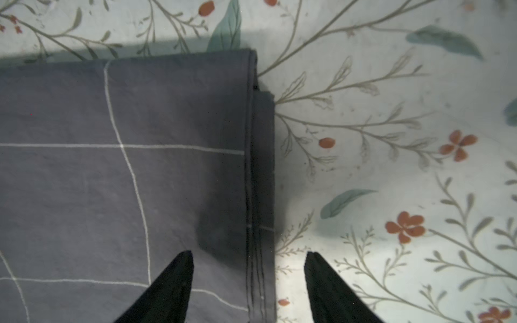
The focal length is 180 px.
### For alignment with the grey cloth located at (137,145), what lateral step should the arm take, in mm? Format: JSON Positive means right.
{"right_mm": -59}

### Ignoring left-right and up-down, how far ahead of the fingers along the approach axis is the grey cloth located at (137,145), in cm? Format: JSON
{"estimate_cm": 2.1}

